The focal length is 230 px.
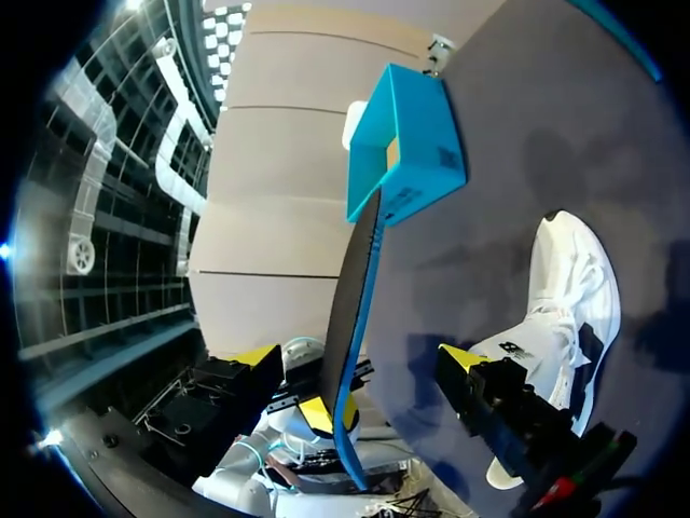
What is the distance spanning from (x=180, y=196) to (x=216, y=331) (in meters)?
4.944

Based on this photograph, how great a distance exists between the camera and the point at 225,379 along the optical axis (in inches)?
2.54

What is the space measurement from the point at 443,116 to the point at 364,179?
369 mm

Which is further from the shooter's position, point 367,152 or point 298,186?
point 298,186

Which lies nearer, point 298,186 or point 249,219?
point 249,219

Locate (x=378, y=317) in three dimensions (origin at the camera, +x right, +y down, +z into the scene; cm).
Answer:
(6.6, 18.3, 77.9)

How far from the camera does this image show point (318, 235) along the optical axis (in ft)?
5.549

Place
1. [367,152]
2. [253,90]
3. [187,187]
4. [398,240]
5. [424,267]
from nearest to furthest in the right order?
[424,267], [398,240], [367,152], [253,90], [187,187]

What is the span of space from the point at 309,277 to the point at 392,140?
114.3cm

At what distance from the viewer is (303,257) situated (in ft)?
5.275

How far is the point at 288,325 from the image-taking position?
1669mm

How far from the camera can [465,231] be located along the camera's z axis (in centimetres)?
37.6

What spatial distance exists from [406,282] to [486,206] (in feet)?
1.029

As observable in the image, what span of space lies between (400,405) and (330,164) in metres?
1.731

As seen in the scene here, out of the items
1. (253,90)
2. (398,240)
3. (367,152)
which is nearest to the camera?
(398,240)

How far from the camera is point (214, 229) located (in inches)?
57.06

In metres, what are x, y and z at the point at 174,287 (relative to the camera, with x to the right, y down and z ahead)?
(-5.534, 0.659, 5.065)

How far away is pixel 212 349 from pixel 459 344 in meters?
2.016

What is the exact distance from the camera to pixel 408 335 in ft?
1.851

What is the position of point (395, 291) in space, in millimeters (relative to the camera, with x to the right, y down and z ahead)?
(103, 78, 660)

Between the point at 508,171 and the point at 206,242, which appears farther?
the point at 206,242

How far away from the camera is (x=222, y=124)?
1.365 m

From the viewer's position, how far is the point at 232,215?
1.527 m
